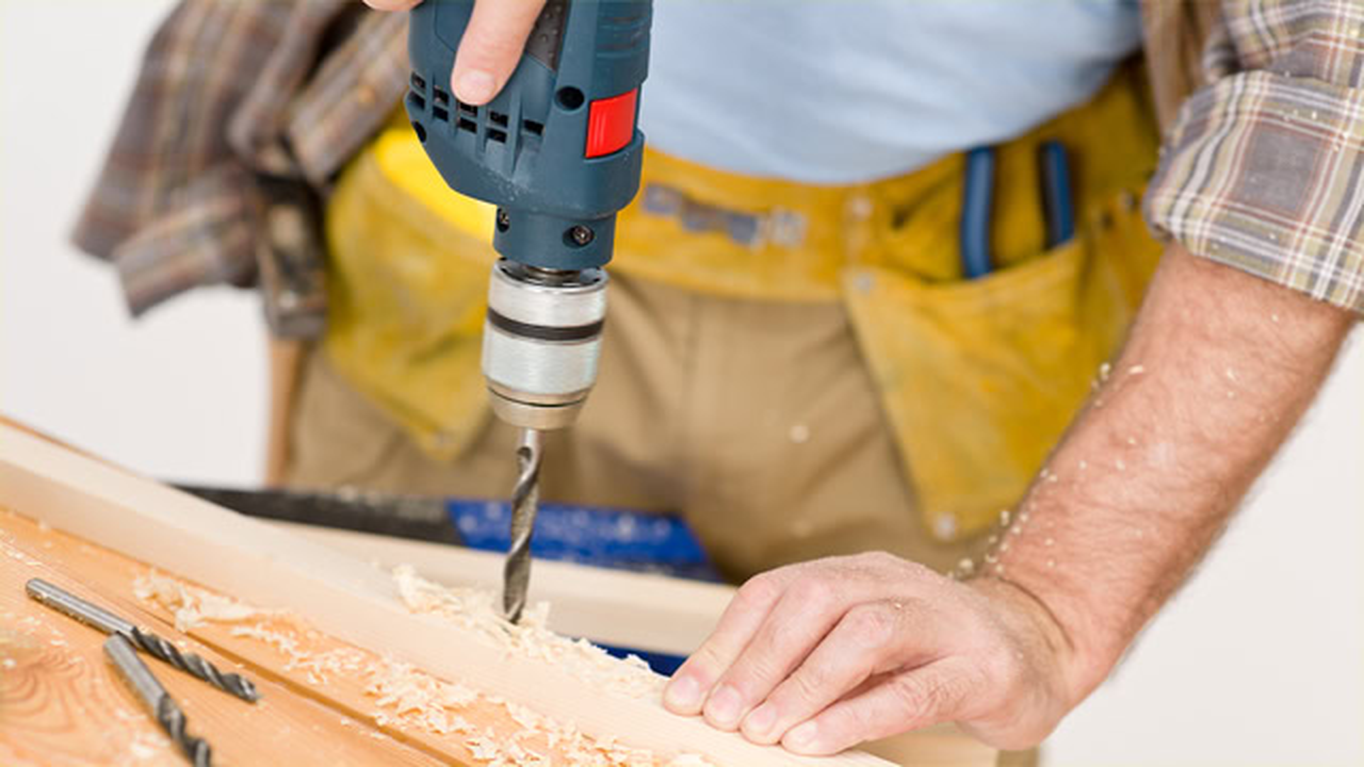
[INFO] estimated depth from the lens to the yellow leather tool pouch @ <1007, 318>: 141 centimeters
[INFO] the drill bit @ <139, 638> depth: 104 centimeters
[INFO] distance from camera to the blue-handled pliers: 139 centimeters
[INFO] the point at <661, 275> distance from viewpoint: 140 centimeters
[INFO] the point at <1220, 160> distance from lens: 118 centimeters
